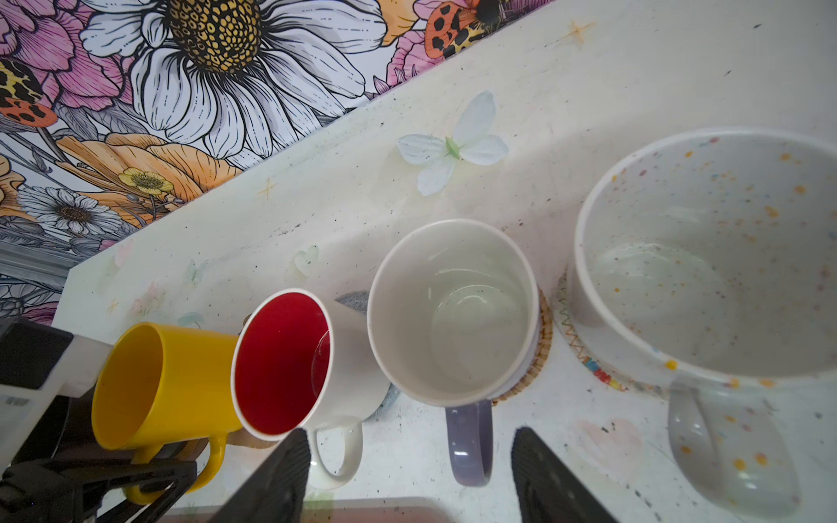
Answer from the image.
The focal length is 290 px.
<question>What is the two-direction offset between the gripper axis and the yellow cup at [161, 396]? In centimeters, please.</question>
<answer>Go 16 cm left and 7 cm down.</answer>
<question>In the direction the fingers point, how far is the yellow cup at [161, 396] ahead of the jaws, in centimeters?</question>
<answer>Approximately 7 cm.</answer>
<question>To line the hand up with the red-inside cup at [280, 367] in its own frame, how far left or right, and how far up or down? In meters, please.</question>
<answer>You'd move 0.10 m left and 0.07 m down.</answer>
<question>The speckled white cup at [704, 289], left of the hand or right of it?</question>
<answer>Right, as far as I can tell.</answer>
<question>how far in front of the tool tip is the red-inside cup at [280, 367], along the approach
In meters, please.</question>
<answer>It's 0.11 m.</answer>
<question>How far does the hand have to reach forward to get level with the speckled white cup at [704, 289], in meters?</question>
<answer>Approx. 0.09 m.</answer>
